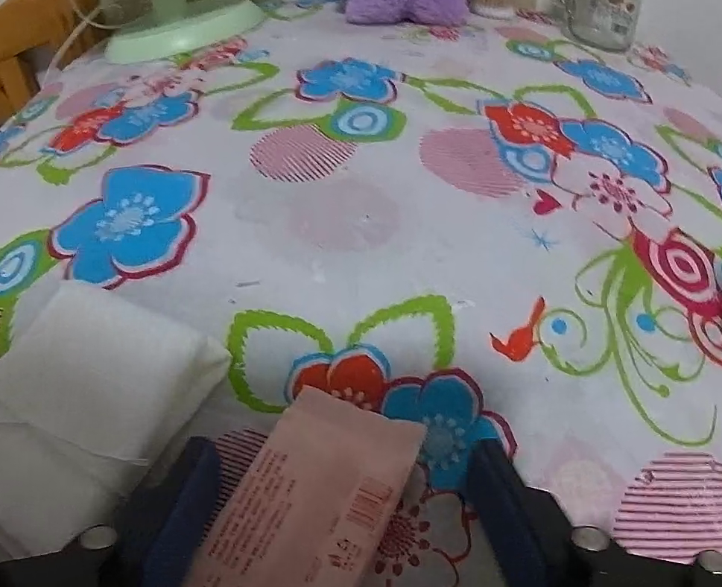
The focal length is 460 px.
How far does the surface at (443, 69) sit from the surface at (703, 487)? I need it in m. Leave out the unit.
0.298
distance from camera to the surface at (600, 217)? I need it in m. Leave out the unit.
0.191
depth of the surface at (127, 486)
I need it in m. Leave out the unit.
0.103
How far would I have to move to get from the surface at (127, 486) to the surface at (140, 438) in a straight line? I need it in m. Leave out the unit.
0.014
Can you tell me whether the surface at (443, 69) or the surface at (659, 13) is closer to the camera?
surface at (443, 69)
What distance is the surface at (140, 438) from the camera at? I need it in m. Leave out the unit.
0.109
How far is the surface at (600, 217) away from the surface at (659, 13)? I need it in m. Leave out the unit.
0.532
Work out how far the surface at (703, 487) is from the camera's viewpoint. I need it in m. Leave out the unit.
0.107
